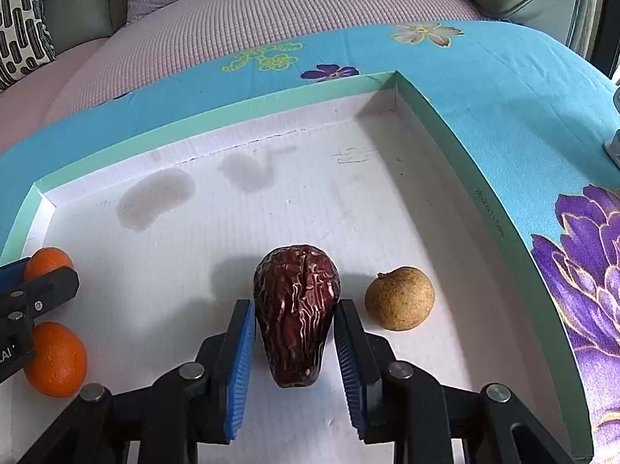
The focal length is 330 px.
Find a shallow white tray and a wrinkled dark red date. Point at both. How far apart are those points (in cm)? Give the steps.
Shallow white tray: at (165, 234), depth ≈ 18.2 cm
Wrinkled dark red date: at (297, 281), depth ≈ 11.6 cm
Difference across the image ≈ 7.6 cm
Depth difference = 18.2 − 11.6 = 6.6 cm
Distance = √(difference across the image² + depth difference²) = √(7.6² + 6.6²) = 10.1 cm
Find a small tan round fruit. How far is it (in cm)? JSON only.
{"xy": [401, 297], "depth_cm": 11.1}
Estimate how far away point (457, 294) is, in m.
0.13
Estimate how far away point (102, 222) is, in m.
0.20
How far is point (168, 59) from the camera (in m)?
0.37
